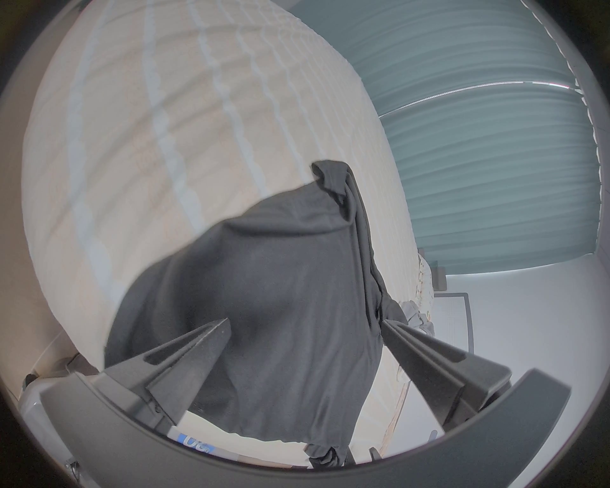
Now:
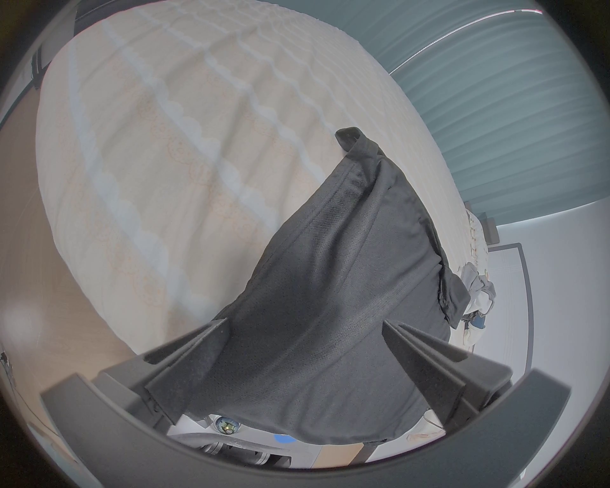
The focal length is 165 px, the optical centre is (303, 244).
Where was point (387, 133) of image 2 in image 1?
[347, 154]
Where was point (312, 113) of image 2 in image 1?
[267, 106]
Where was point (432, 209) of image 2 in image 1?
[378, 238]
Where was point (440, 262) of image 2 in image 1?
[376, 289]
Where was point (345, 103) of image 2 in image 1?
[311, 113]
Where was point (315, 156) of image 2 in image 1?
[250, 137]
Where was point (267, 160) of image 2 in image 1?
[199, 124]
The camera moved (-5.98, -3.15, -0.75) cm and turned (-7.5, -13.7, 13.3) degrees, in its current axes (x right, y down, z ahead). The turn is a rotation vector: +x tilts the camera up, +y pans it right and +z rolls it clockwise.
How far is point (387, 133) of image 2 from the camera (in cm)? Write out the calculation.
In image 1: (347, 154)
Lens distortion: too large to triangulate
Depth by eye ≈ 28.3 cm
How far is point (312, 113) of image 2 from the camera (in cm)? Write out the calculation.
In image 1: (267, 106)
Lens distortion: too large to triangulate
Depth by eye ≈ 16.8 cm
